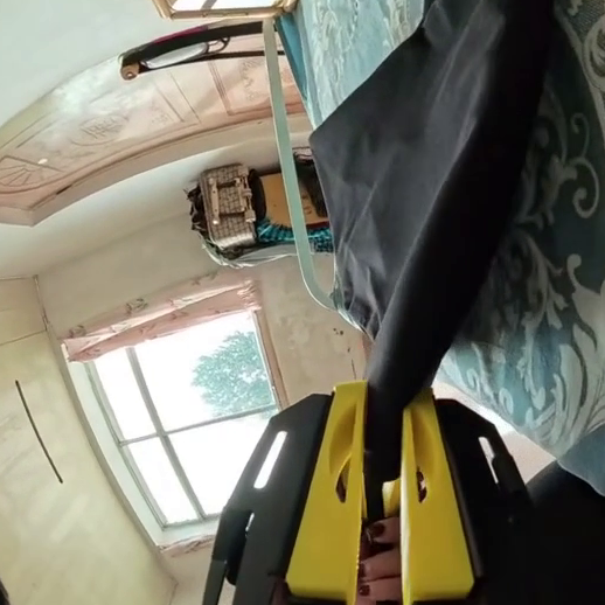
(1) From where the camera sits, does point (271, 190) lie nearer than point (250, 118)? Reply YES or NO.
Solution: NO
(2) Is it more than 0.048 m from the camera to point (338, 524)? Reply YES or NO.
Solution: YES
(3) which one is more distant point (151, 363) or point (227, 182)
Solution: point (151, 363)
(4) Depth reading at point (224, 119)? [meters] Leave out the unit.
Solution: 1.49
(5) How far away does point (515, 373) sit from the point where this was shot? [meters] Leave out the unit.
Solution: 0.15
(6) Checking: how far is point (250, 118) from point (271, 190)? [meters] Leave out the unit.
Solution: 0.48
